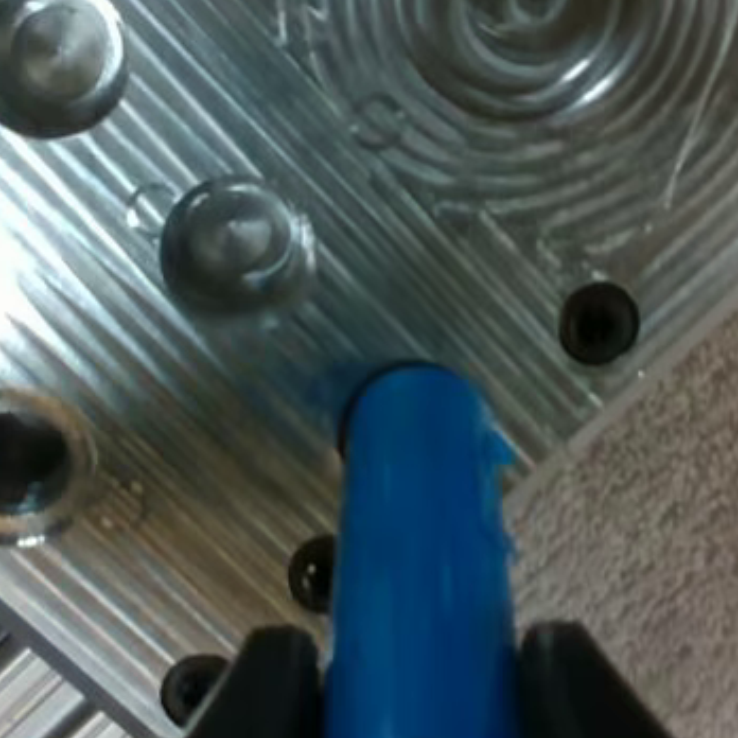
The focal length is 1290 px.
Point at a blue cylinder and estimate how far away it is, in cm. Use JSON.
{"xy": [420, 690], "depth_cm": 9.5}
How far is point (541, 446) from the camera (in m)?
0.16
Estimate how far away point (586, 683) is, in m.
0.10
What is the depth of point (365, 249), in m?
0.15
